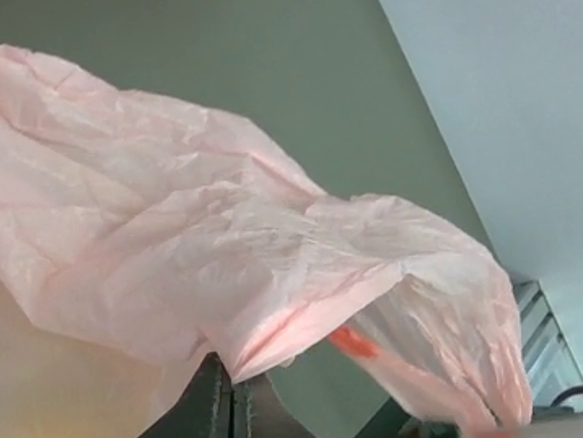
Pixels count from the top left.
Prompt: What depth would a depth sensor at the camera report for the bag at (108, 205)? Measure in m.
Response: 0.189

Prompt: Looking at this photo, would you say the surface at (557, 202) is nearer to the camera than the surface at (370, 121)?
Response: No

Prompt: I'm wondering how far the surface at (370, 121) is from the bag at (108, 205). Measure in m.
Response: 0.485

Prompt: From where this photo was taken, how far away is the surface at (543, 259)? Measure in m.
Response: 0.779

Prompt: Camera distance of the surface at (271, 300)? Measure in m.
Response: 0.139

